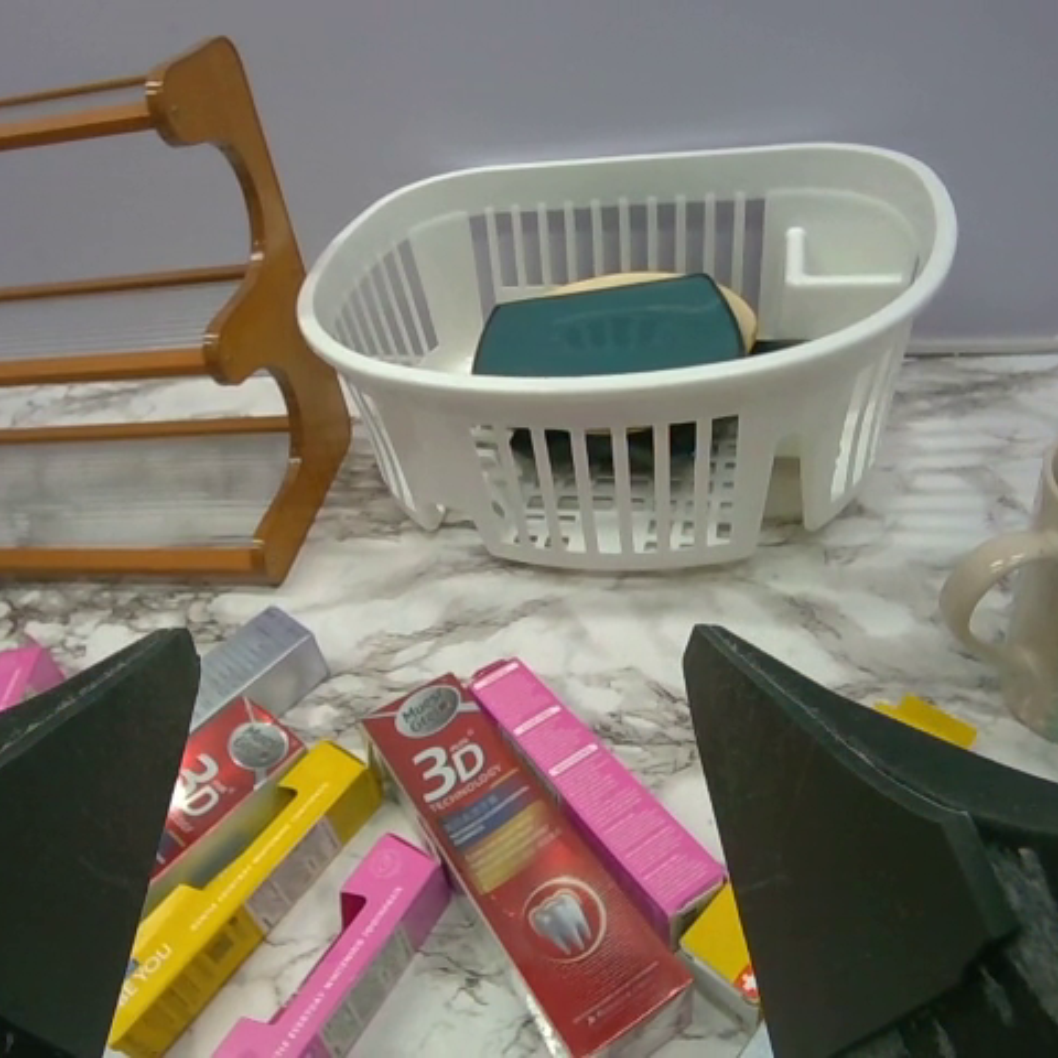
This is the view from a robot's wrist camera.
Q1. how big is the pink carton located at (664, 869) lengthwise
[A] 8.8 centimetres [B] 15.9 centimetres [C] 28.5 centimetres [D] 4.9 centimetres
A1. [B]

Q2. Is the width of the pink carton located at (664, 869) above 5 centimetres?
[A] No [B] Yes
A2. [A]

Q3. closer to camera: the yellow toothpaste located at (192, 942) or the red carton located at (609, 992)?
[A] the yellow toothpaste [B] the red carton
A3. [B]

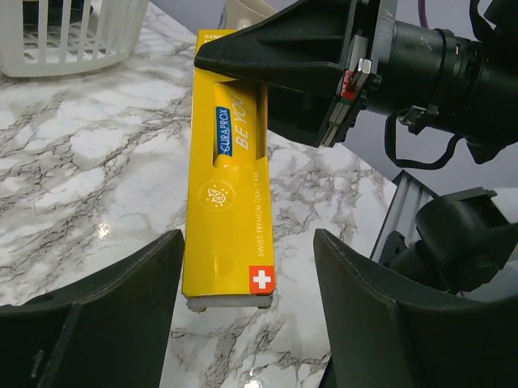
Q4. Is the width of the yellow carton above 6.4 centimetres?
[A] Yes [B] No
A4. [B]

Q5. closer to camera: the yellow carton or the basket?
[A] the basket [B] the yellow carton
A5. [B]

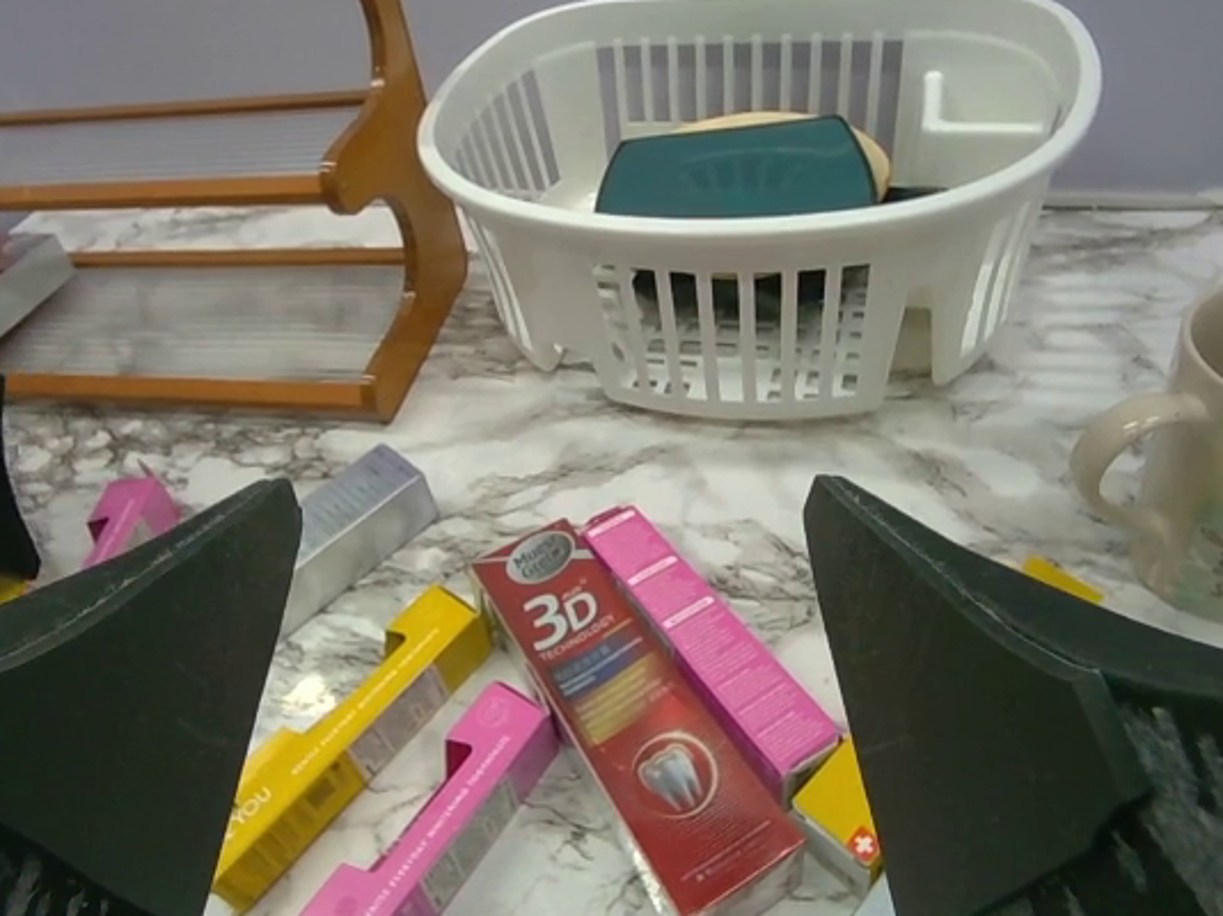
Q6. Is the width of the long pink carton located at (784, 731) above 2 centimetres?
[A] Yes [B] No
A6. [A]

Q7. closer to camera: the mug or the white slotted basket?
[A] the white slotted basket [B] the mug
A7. [B]

